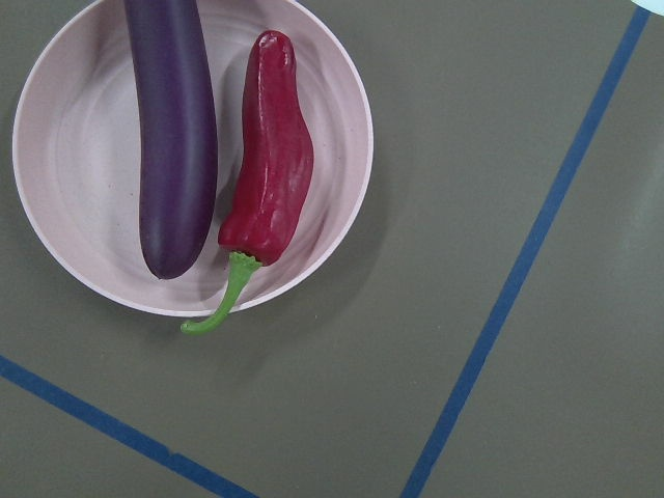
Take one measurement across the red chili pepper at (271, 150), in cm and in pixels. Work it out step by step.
Physical size ≈ 14.8 cm
Edges: (232, 308), (295, 57)
Apparent size = √((295 - 232)² + (308 - 57)²) = 259 px
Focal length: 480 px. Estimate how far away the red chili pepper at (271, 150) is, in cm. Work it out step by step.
Distance = focal length × physical size / apparent size = 480 × 14.8 / 259 = 27.4 cm
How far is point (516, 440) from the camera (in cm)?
28.7
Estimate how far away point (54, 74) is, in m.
0.275
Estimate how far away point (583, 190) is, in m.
0.307
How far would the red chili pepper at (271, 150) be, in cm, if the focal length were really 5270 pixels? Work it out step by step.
Distance = focal length × physical size / apparent size = 5270 × 14.8 / 259 = 301.1 cm
